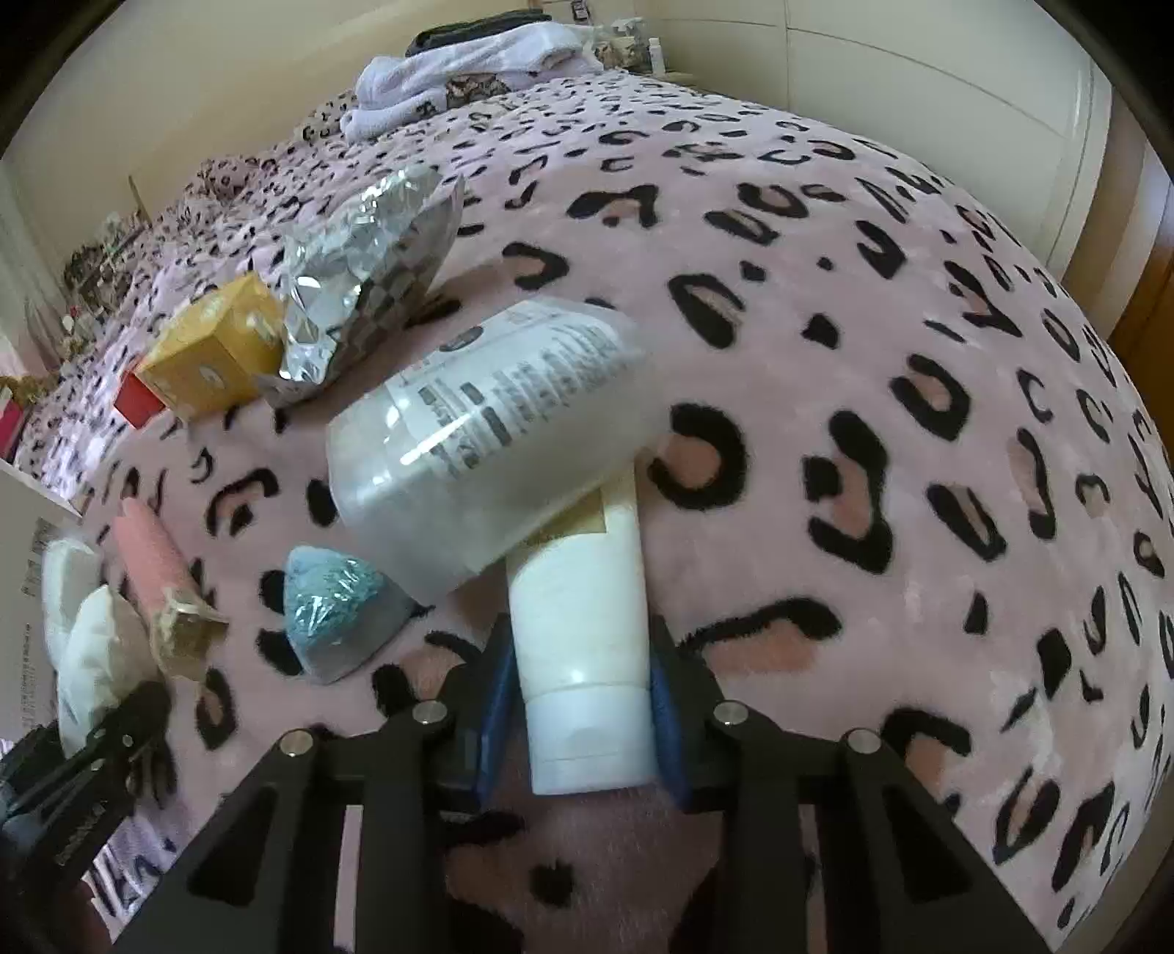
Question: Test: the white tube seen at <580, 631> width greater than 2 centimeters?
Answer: yes

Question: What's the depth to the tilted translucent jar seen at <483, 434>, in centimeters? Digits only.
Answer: 8.9

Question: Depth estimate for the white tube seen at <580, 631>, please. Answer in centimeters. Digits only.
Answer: 9.5

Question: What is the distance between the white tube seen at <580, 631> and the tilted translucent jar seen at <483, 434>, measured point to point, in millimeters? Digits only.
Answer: 46

